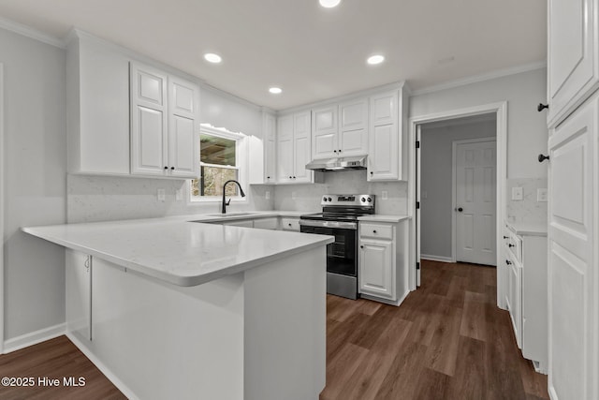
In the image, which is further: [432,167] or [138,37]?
[432,167]

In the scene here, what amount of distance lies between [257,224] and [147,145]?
1.48m

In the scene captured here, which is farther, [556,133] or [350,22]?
[350,22]

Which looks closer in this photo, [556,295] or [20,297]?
[556,295]

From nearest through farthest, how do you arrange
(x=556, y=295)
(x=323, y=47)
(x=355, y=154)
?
(x=556, y=295) < (x=323, y=47) < (x=355, y=154)

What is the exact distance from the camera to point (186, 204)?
326 centimetres

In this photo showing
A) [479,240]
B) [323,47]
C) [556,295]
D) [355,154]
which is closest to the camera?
[556,295]

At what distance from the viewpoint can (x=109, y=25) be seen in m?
2.10

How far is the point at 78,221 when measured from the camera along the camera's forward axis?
2.38m

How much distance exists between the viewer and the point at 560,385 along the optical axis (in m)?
1.15

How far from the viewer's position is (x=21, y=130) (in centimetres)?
212

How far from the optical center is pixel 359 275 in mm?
3105

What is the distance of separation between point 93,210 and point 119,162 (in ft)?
1.68

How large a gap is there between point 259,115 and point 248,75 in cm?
110

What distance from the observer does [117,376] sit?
1596 millimetres

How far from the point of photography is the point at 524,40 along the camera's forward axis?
2332mm

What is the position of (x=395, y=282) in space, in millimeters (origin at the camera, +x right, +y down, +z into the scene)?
(1012, 869, 2898)

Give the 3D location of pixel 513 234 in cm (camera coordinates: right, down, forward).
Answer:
(169, 27, 217)

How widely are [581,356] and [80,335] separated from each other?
9.30 ft

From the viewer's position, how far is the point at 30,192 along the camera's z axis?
2148mm

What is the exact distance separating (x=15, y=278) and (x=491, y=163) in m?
5.89

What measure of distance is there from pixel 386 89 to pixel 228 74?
1.81 meters

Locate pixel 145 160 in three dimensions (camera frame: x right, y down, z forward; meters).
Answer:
(-1.44, -0.37, 2.56)
